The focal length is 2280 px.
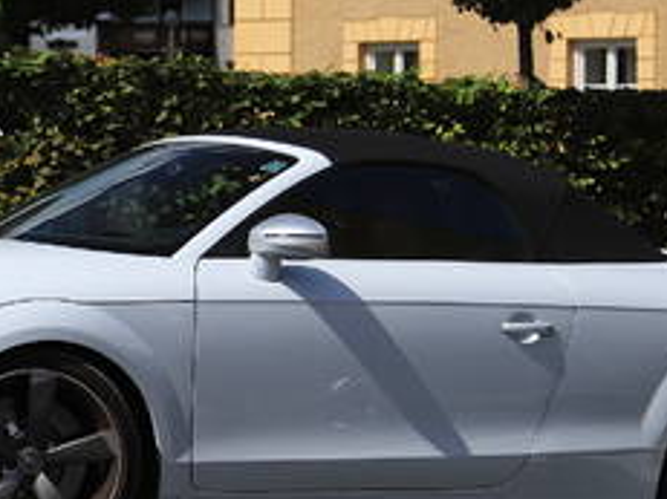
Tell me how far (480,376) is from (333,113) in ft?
21.2

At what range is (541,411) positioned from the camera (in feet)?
27.2

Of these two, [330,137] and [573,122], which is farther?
[573,122]

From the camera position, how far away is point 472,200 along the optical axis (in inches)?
336

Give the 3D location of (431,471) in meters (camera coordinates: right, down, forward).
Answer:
(0.34, 0.78, 8.10)

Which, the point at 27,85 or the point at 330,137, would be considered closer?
the point at 330,137

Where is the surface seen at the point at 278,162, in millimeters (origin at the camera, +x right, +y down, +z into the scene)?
(-200, -316, 8329)

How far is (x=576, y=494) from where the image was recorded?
8372 mm

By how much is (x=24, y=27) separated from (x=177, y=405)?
137ft

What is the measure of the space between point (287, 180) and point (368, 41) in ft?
66.6

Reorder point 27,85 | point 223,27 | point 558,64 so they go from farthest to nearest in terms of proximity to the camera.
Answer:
point 223,27 > point 558,64 > point 27,85

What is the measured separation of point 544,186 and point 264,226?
4.83ft

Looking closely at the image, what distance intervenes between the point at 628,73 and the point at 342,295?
745 inches

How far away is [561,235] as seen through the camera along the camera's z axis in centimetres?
861

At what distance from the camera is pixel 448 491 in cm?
814

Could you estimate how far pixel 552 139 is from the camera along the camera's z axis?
600 inches

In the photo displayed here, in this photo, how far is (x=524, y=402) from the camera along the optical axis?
27.1 feet

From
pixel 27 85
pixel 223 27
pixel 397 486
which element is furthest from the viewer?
pixel 223 27

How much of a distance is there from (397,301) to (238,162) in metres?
0.85

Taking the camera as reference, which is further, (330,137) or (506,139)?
(506,139)

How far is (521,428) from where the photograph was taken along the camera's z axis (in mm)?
8256

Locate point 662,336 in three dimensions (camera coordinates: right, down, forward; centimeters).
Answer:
(121, 32, 850)

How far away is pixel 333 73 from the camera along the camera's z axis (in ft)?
48.6
